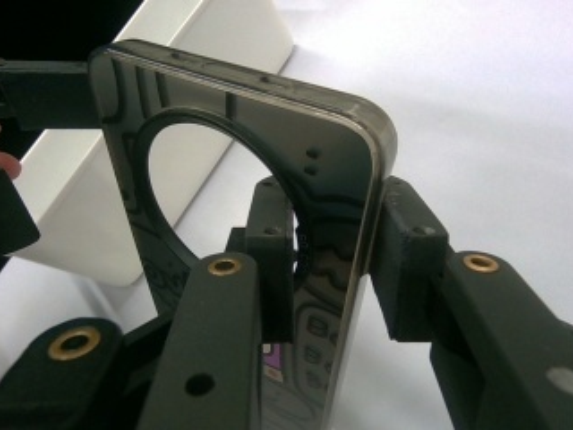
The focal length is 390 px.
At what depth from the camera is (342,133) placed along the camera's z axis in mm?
78

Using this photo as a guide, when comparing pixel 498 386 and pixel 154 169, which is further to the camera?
pixel 154 169

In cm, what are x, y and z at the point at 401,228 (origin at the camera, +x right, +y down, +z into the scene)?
(2.3, 0.3, 7.6)

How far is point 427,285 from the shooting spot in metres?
0.077

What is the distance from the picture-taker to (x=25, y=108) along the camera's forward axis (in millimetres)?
147

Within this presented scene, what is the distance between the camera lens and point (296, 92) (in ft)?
0.275

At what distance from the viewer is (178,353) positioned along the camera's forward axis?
0.054 metres

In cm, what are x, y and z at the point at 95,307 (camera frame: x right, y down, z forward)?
(-16.4, 7.9, 33.9)

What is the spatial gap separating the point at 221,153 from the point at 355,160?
263 millimetres

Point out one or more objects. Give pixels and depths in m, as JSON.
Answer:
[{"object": "case", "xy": [317, 135], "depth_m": 0.081}]

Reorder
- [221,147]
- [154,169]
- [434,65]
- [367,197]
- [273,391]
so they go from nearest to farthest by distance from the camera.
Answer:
[367,197] → [273,391] → [434,65] → [154,169] → [221,147]

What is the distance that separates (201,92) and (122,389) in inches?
2.40

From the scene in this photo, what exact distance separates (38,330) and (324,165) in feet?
1.288

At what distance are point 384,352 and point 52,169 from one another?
29.6 cm

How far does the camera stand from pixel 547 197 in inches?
7.10

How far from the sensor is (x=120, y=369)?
62mm

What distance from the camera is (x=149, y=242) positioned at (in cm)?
12.4

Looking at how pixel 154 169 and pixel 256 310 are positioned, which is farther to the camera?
pixel 154 169
